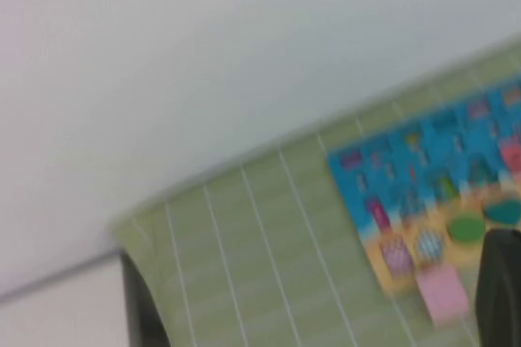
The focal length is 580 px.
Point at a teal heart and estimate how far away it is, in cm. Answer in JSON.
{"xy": [505, 212], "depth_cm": 54.4}
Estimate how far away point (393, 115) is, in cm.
64.8
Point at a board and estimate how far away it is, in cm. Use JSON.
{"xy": [509, 155], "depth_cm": 57.7}
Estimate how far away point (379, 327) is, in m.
0.51
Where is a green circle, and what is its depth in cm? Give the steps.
Pixel: (466, 227)
Endpoints: (466, 213), (466, 243)
Size in pixels = 243 − 213 = 30 px
Actual size ≈ 2.9 cm
Depth = focal length × actual size / size in pixels = 580 × 2.9 / 30 = 56.1 cm
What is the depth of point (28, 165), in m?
0.57
